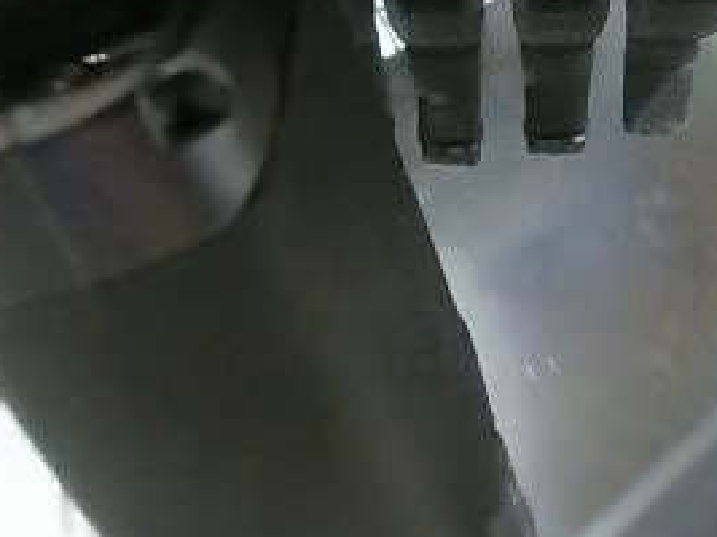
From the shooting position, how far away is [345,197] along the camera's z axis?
0.063 meters

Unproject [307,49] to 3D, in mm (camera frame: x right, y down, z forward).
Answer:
(-3, -16, 60)

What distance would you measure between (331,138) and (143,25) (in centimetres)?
1.5

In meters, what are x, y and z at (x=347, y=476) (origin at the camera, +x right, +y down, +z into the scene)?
(-0.001, 0.018, 0.070)

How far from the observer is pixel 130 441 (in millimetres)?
64

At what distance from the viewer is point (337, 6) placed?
6.6 centimetres

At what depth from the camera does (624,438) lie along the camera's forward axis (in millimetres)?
202

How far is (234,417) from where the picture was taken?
0.064 meters

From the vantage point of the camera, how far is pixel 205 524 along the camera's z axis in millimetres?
70

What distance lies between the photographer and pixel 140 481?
0.066m

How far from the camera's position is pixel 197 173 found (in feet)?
0.177

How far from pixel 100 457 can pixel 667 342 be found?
7.36 inches

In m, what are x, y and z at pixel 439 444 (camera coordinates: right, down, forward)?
(0.008, 0.017, 0.077)

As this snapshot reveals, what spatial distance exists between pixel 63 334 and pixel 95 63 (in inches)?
0.72

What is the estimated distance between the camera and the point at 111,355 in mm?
59

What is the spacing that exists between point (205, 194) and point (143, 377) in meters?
0.015
